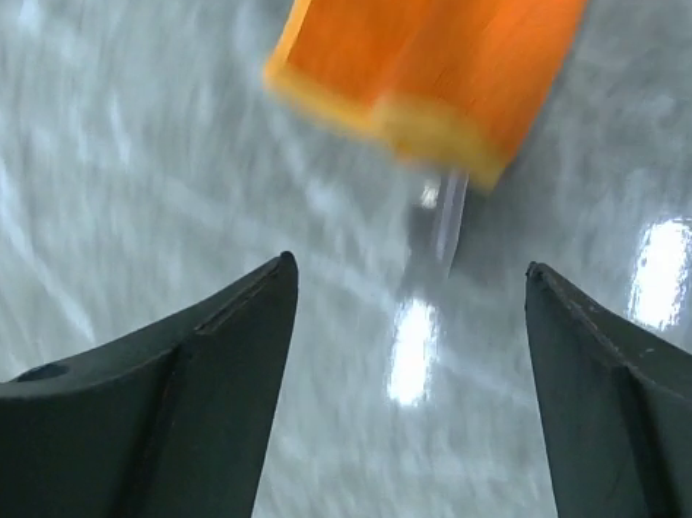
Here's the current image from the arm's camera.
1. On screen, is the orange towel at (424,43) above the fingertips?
Yes.
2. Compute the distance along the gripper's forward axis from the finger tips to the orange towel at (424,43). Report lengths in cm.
7.8 cm.
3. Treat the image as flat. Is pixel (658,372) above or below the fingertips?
Below.
